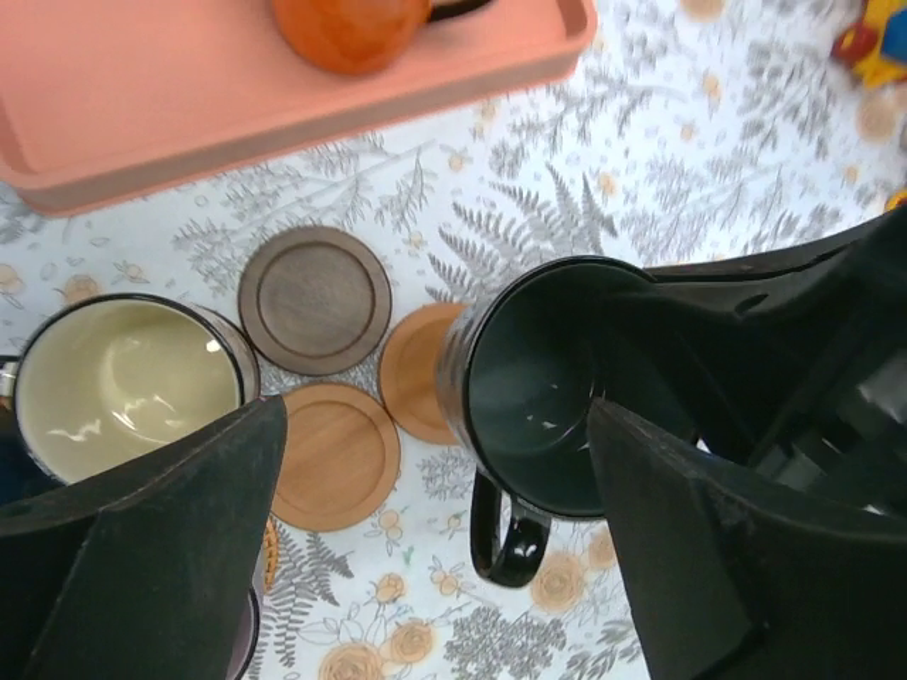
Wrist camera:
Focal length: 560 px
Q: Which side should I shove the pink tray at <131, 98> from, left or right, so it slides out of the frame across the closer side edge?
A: Right
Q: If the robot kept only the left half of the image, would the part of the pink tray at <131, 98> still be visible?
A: Yes
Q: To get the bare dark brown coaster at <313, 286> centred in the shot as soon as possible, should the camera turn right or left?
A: Left
